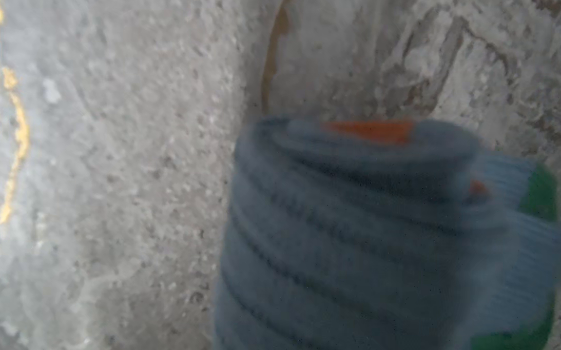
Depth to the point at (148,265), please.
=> 8.2 centimetres, roughly.
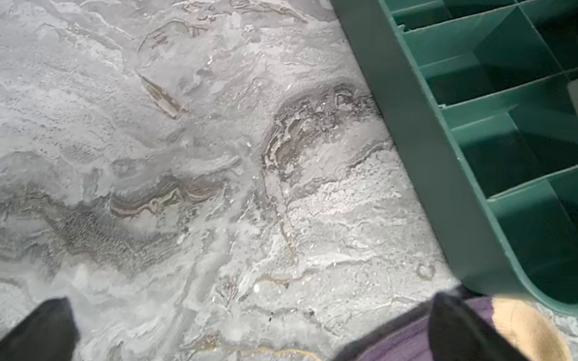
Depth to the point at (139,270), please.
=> 28.3 centimetres, roughly.
